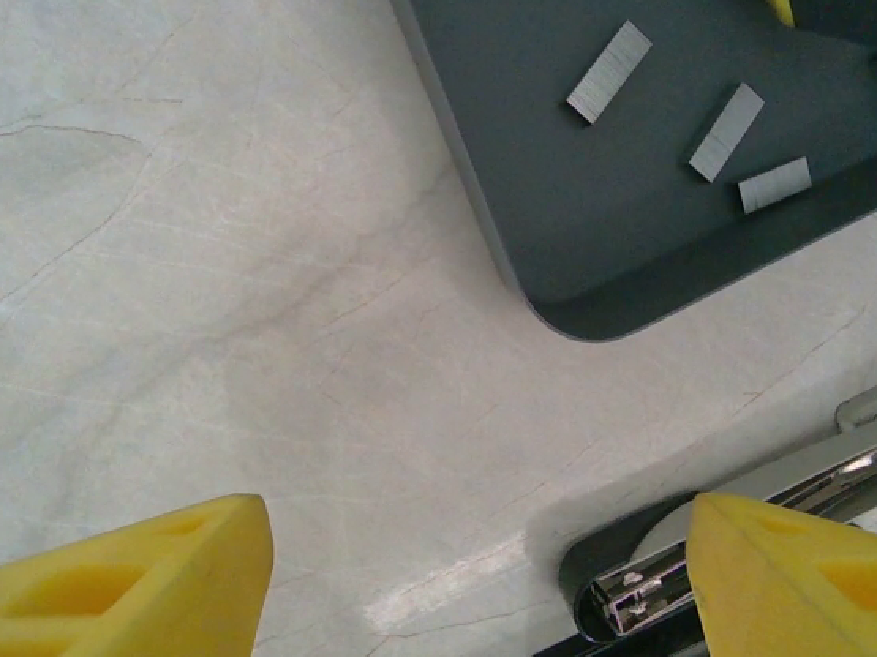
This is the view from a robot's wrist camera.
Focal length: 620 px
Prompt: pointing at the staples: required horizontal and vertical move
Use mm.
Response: 46mm right, then 48mm up

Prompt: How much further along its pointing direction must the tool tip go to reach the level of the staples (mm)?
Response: 153mm

